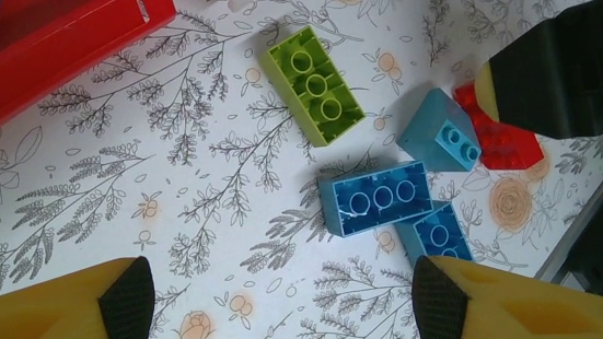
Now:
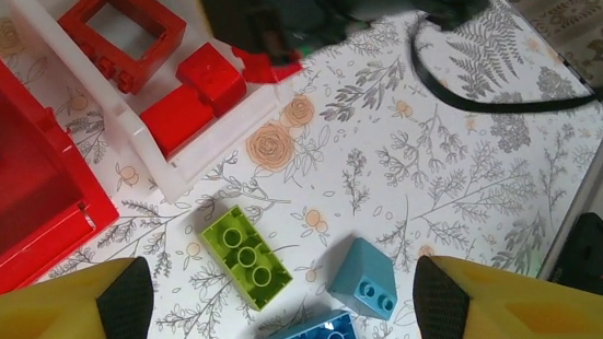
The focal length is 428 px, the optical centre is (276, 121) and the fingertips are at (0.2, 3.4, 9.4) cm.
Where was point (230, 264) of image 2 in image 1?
[297, 91]
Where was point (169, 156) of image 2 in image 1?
out of view
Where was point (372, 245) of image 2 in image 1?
[450, 99]
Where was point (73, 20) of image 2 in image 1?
out of view
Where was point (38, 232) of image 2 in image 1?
[84, 9]
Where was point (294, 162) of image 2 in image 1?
out of view
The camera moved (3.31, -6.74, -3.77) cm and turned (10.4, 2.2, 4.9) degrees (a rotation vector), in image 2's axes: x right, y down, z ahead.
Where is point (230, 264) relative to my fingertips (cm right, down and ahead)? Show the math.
In image 1: (297, 91)
Lens distortion: small
With the camera's turn undone = (297, 91) rotated by (-10.4, -2.2, -4.9) degrees = (281, 168)
Parallax in y = 168 − 264 = -96 px
Pixels from centre = 168 − 121 = 47 px
Depth = (focal length × move down − pixels from centre × move ahead) / parallax = (428 × (-6.74) − 47 × (-3.77)) / (-96) = (-2884.72 − (-177.19)) / (-96) = -2707.53 / (-96) = 28.2 cm
Right of the camera = (x − centre x) × depth / focal length = (230 − 276) × 28.2 / 428 = -3.0 cm
Down from the camera = (y − centre y) × depth / focal length = (264 − 121) × 28.2 / 428 = 9.4 cm
Offset = (right, down, depth) − fingertips = (-3.0, 9.4, 28.2) − (0.2, 3.4, 9.4) = (-3.2, 6.0, 18.8) cm
Would closing now pinch that exact spot? no
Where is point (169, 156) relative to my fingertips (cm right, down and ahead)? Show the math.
In image 1: out of view, so can't triangulate
Depth by eye ≈ 27.3 cm
Right of the camera = (x − centre x) × depth / focal length = (169 − 276) × 27.3 / 428 = -6.8 cm
Down from the camera = (y − centre y) × depth / focal length = (156 − 121) × 27.3 / 428 = 2.2 cm
Offset = (right, down, depth) − fingertips = (-6.8, 2.2, 27.3) − (0.2, 3.4, 9.4) = (-7.0, -1.2, 17.9) cm
Would closing now pinch that exact spot? no
